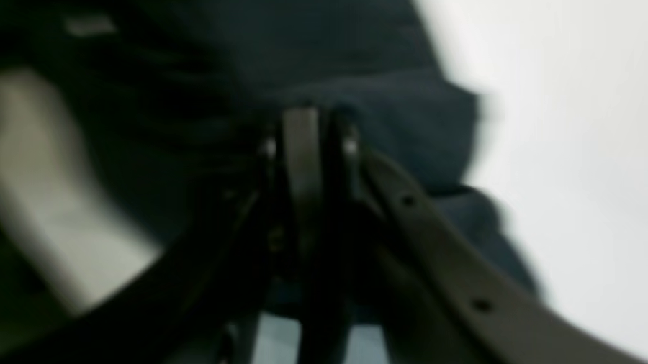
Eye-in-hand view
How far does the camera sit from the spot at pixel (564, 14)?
293 mm.
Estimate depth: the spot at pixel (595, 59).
283 mm.
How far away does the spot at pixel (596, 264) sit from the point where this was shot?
240 mm.
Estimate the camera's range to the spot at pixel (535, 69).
279 mm.
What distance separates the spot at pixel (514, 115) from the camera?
268 mm.
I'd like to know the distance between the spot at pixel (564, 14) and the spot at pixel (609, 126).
92 mm.
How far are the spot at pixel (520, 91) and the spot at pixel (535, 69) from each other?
22 mm.
